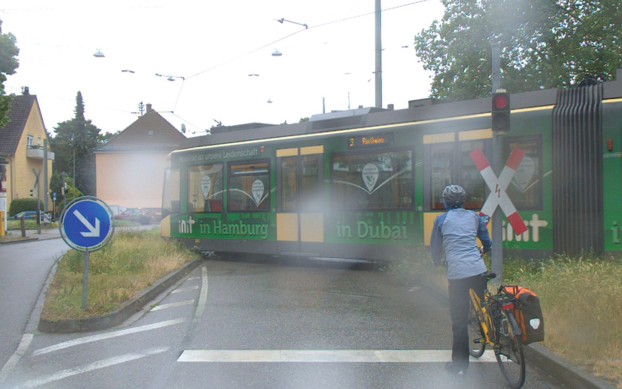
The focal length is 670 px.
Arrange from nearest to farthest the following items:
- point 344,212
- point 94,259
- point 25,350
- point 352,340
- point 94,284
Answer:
point 352,340 < point 25,350 < point 94,284 < point 94,259 < point 344,212

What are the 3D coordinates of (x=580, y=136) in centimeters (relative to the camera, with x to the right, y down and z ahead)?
(455, -94, 1126)

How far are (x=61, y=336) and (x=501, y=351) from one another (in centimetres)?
538

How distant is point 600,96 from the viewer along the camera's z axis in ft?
37.0

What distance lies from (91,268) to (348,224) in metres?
5.44

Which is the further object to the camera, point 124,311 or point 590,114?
point 590,114

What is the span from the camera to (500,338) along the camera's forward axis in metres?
5.86

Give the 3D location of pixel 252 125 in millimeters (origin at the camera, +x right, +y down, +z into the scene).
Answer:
(-1527, -1723, 17599)

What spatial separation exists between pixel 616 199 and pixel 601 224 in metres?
0.46

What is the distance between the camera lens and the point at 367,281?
1251 cm

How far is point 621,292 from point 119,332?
5.61 m

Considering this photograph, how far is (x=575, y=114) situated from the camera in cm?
1133

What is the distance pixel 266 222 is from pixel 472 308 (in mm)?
10726

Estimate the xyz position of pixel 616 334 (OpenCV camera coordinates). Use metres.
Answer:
(2.97, 1.30, 6.48)

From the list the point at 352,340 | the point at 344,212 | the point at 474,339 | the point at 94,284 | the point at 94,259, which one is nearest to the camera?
the point at 474,339

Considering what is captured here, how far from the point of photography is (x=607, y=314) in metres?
6.75

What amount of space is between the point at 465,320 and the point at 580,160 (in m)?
6.43

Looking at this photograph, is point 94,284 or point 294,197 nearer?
point 94,284

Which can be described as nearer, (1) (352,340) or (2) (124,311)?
(1) (352,340)

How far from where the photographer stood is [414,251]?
1222cm

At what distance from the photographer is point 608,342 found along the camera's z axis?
6.39 meters

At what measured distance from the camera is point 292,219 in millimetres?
15872

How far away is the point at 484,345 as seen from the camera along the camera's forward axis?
636 centimetres
